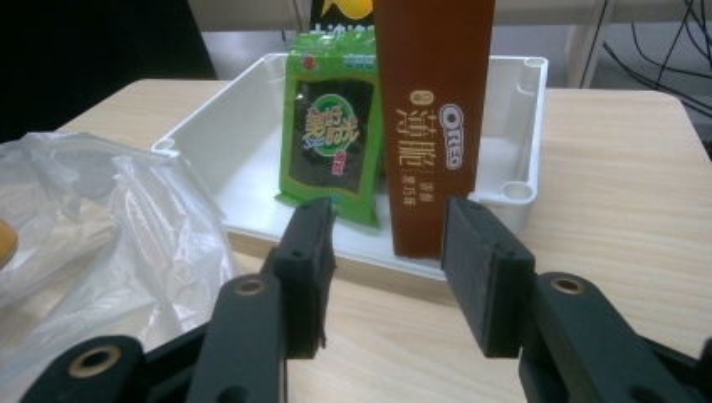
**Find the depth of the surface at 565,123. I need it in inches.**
14.8 in or so.

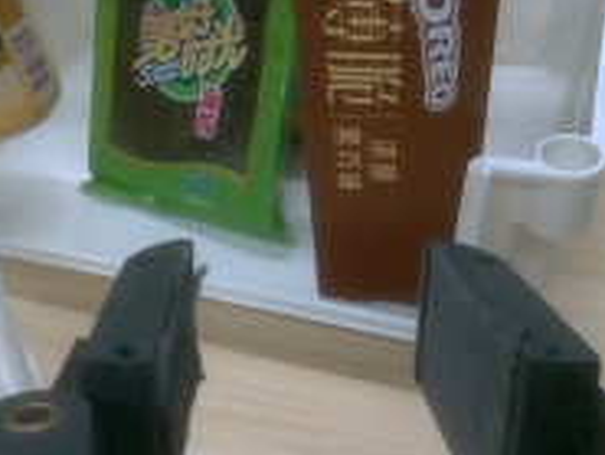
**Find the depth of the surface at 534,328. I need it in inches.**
3.1 in or so.

